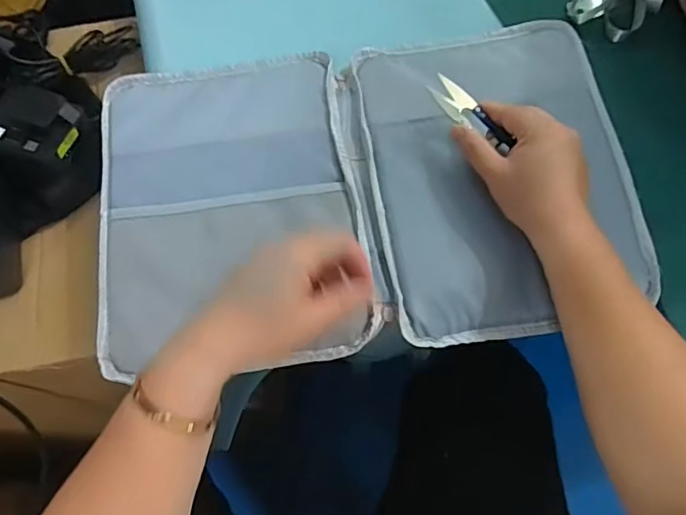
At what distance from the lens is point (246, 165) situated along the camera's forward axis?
0.474 metres

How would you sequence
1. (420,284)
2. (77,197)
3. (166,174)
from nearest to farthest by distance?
1. (420,284)
2. (166,174)
3. (77,197)

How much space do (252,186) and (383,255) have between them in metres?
0.132

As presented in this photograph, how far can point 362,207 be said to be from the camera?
452 millimetres

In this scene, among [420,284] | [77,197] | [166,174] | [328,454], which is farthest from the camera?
[328,454]

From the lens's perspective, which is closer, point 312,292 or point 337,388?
point 312,292

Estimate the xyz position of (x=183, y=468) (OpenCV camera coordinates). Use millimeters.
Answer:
(-98, 131, 323)

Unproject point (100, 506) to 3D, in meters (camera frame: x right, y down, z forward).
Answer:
(-0.141, 0.145, 0.303)

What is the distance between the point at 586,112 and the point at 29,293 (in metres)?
0.535

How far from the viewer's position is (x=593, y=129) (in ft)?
1.561

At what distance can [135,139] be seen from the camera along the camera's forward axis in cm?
48.2

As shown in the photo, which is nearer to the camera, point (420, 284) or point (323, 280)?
point (323, 280)

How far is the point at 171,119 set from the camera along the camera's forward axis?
48.7 cm

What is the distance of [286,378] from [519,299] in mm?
756

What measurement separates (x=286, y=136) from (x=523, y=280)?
0.789 ft

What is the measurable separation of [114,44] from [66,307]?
29.3 centimetres

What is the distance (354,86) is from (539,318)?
266 mm

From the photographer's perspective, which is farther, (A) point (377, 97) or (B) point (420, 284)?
(A) point (377, 97)

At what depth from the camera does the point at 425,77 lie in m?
0.501

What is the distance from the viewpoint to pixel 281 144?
1.575ft

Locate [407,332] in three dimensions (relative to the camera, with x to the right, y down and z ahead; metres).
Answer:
(0.050, 0.060, 0.411)

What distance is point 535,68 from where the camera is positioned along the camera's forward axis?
50.2 cm

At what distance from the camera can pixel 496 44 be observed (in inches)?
20.06
